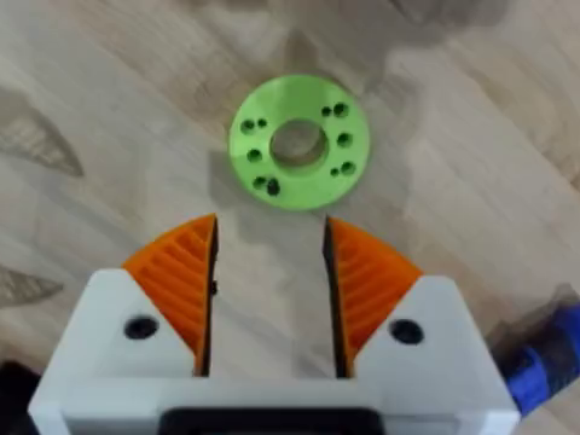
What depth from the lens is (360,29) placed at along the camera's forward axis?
10.50 inches

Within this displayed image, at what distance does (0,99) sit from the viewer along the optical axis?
0.28 metres

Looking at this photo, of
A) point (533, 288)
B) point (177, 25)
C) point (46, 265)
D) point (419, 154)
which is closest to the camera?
point (177, 25)

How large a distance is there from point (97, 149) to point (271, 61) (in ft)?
0.43

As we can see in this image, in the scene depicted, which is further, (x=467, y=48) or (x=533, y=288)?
(x=533, y=288)

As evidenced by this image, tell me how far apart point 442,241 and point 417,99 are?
108 mm

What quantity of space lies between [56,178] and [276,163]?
6.11 inches

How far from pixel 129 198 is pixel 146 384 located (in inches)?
8.60

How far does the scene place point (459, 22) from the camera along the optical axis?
26.8 centimetres

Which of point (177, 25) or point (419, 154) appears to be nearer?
point (177, 25)

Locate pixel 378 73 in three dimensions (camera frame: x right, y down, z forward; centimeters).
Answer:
(5.5, -9.0, 27.8)

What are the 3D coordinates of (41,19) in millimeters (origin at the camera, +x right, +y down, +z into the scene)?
(-149, -119, 256)

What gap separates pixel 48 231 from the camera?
31.8cm

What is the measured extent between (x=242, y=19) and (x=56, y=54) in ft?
0.39

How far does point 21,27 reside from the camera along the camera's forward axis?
258 mm

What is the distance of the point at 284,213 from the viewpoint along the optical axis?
12.52 inches

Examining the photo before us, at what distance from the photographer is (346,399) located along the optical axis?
10.9 cm

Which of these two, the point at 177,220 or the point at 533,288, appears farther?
the point at 533,288

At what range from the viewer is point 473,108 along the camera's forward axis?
29.0 centimetres

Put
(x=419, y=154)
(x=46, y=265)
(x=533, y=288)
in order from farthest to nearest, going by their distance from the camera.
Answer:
(x=533, y=288), (x=46, y=265), (x=419, y=154)

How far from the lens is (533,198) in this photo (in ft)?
1.05

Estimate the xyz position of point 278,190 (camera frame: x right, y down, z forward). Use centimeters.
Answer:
(-0.8, -1.8, 28.4)

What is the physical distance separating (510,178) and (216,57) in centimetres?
21.3
